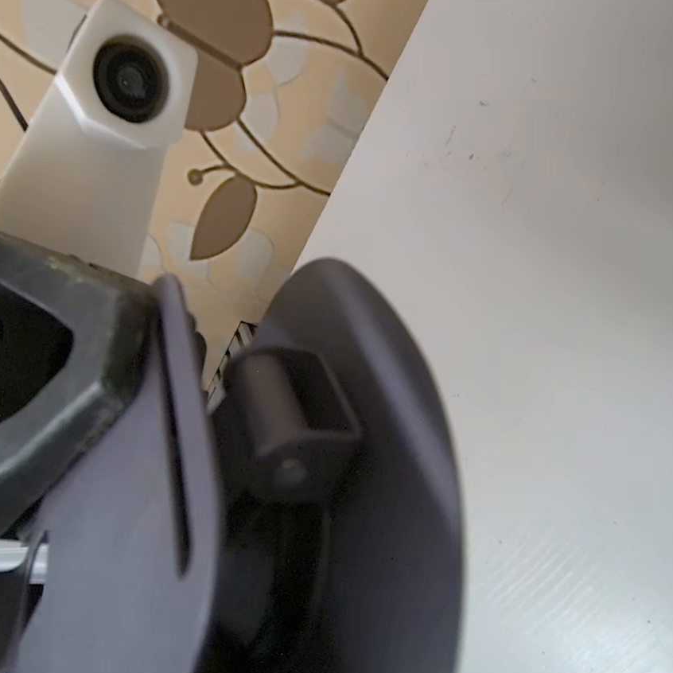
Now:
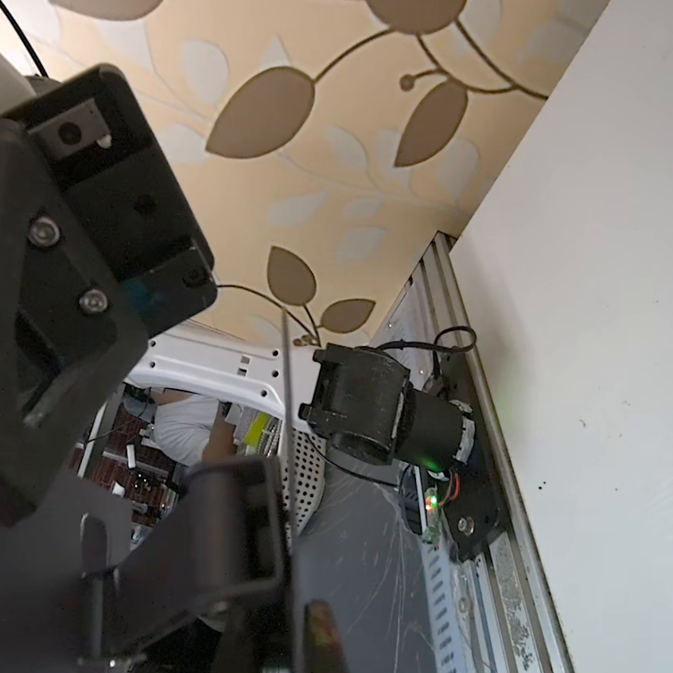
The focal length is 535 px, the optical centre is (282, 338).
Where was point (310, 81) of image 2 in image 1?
hidden
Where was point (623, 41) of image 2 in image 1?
[387, 149]
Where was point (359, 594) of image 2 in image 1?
out of view
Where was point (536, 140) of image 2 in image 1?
[323, 234]
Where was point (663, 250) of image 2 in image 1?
[453, 346]
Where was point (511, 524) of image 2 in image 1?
hidden
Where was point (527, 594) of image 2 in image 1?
out of view
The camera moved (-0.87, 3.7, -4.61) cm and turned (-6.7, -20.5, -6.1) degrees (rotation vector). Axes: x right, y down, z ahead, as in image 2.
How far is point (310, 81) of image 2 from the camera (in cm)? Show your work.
In image 1: hidden, so can't triangulate
Depth ≈ 62.9 cm
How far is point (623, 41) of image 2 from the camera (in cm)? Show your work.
In image 1: (387, 149)
Lens distortion: small, but non-square pixels can throw off triangulation
Depth ≈ 44.9 cm
